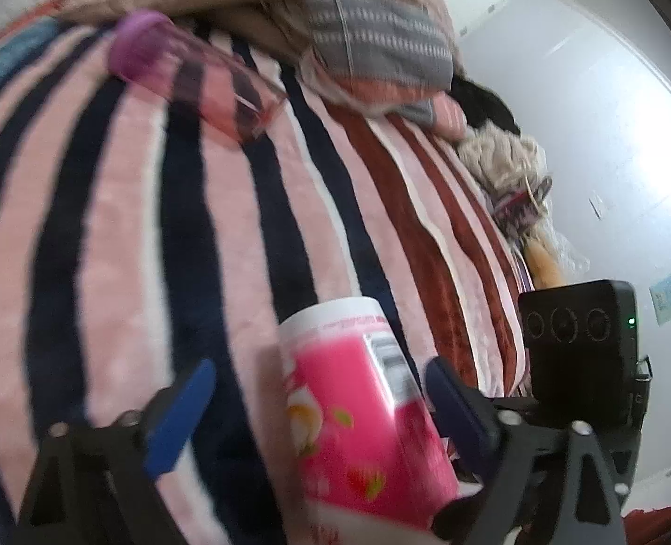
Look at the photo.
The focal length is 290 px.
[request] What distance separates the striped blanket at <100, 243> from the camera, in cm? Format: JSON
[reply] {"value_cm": 10.7}
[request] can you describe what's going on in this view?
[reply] a gripper with dark jaws is reaching towards a pink container with a white top, over a striped cover in pink, navy, white and rust. a see-through pinkish bottle lies further back, near some bundled fabrics. there's a pale wall on the right, and a black device with round lenses sits in front of it.
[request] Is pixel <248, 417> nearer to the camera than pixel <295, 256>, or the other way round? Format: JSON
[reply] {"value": "pixel <248, 417>"}
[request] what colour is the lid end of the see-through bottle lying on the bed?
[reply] purple
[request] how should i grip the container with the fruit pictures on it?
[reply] gently around its sides
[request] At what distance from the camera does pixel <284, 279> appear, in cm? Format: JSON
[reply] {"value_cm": 17.4}
